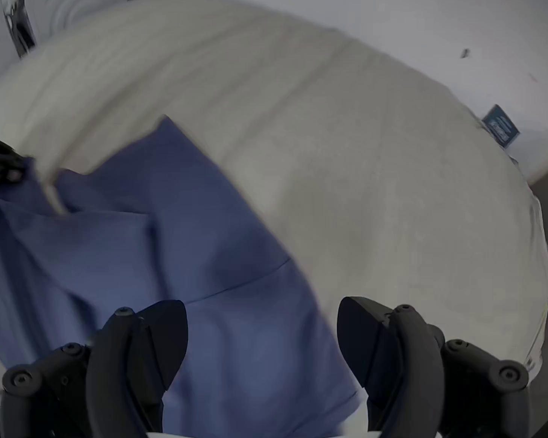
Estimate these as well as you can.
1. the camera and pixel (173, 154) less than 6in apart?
no
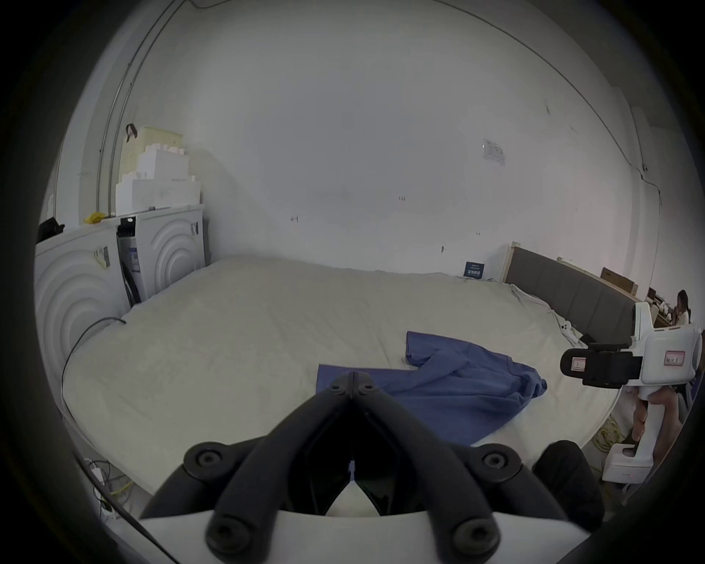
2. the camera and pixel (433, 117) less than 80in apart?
yes
